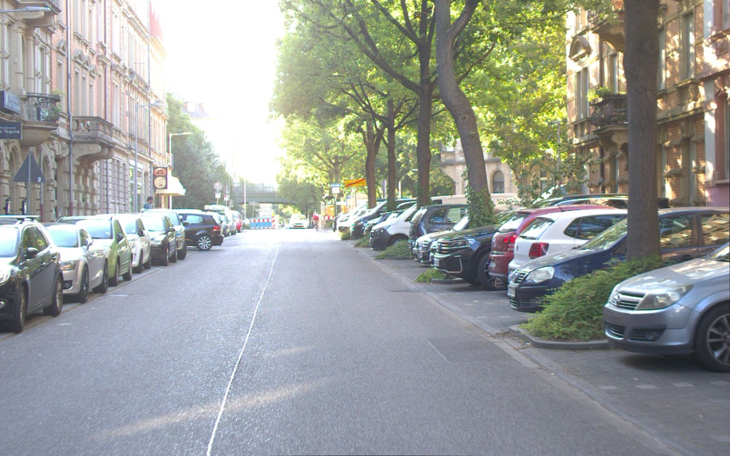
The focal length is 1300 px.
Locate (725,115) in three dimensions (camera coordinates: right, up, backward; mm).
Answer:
(9296, 2757, -33403)

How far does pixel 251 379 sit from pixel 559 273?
19.3ft

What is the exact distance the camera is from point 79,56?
51969 mm

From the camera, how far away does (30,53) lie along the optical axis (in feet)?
140

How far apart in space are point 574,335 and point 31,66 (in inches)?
1263

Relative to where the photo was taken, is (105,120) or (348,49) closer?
(348,49)

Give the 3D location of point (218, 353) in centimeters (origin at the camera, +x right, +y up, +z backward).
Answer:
(-155, -139, -1399)

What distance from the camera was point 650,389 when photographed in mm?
11154

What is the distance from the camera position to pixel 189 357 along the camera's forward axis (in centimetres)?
1376

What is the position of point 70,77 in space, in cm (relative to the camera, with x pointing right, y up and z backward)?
(-1129, 560, -5041)

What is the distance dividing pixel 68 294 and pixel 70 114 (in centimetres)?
2505

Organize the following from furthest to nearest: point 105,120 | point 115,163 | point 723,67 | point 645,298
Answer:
point 115,163 → point 105,120 → point 723,67 → point 645,298

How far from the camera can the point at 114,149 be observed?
179 ft

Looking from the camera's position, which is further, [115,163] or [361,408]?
[115,163]

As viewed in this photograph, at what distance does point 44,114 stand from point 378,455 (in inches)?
1493

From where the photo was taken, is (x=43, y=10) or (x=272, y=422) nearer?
(x=272, y=422)

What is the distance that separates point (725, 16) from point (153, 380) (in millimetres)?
24968

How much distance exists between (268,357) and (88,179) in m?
41.9

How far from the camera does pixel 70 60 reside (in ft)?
165

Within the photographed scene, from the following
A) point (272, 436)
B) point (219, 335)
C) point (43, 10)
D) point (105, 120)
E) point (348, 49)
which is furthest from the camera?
point (105, 120)

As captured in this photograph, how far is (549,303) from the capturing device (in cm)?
1487

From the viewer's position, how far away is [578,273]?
16.3 meters

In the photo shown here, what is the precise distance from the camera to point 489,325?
56.8ft
